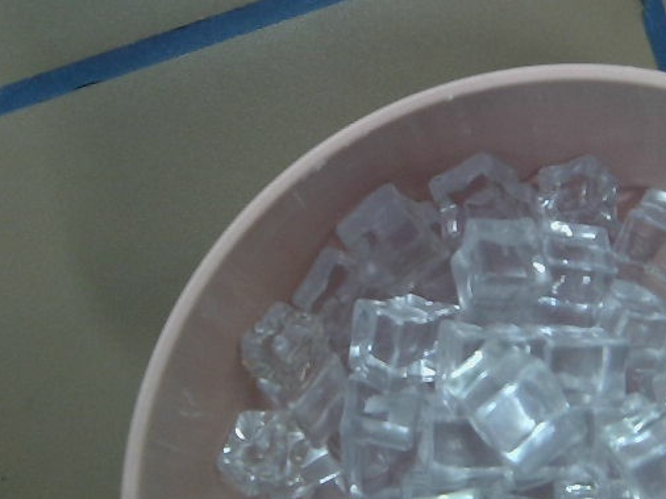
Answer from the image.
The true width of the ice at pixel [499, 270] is 2.6 cm.
